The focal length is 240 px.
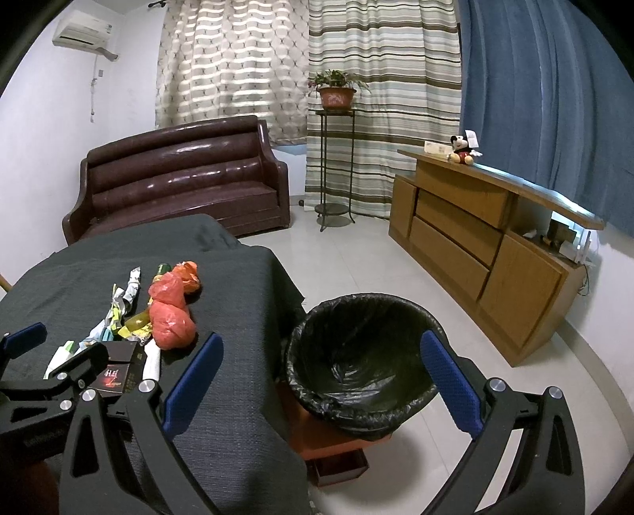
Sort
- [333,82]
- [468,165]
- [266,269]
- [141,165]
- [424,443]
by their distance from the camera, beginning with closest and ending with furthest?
[266,269], [424,443], [468,165], [333,82], [141,165]

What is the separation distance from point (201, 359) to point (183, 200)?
1.894 metres

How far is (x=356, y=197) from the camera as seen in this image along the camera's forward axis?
2.054 m

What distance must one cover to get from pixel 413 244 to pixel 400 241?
0.173m

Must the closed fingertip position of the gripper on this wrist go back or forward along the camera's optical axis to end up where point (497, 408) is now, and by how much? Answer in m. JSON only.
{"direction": "back", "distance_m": 0.079}

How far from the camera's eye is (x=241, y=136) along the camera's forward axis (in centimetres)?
191.1

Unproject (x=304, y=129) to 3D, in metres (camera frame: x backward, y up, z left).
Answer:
(-2.034, 1.275, 0.159)

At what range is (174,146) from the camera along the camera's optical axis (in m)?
1.678

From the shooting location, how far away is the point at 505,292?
0.764 meters

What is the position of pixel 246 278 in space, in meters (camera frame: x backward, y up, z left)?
(-0.300, -0.017, 0.095)

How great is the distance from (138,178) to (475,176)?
7.816ft

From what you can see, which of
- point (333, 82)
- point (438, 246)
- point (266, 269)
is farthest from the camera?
point (333, 82)

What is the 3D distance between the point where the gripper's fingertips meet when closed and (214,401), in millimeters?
113

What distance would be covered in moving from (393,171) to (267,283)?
185.4 centimetres

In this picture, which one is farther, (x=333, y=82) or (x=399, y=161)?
(x=399, y=161)

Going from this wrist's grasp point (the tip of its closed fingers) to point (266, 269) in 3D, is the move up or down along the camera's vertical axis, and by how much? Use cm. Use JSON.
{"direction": "up", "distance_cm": 3.2}

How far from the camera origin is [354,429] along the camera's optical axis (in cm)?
23.3

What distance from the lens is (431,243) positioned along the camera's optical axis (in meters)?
1.266

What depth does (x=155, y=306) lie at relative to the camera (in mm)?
190

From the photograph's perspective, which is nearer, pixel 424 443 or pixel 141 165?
pixel 424 443

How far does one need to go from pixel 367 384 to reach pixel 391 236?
1.523 meters

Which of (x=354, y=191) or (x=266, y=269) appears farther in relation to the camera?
(x=354, y=191)

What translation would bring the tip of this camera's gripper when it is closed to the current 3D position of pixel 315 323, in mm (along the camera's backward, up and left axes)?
(-273, -61, 11)

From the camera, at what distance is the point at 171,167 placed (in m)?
1.709

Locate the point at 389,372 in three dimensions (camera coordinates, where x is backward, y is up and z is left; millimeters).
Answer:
(-385, -187, -119)

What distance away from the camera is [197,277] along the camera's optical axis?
27.6cm

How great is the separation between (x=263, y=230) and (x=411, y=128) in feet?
4.699
